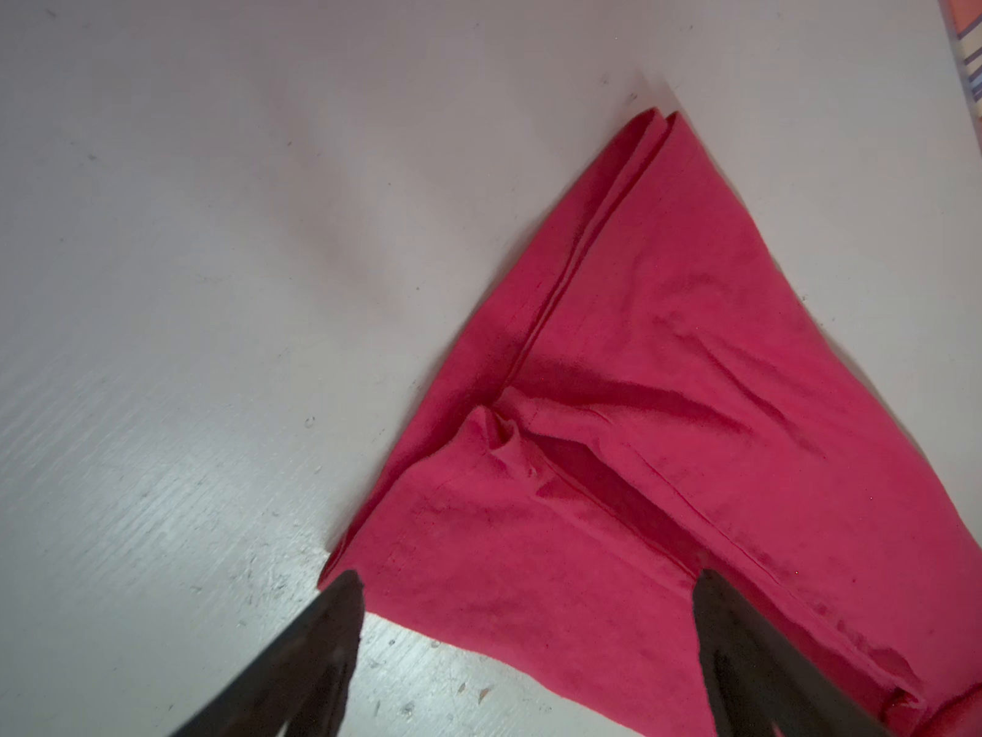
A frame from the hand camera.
Input: For the next grasp on the pink cloth at (668,396), shift left or shift right?
Output: right
Input: How far must the end effector move forward until its tips are level with the pink cloth at (668,396) in mm? Roughly is fine.
Output: 108 millimetres
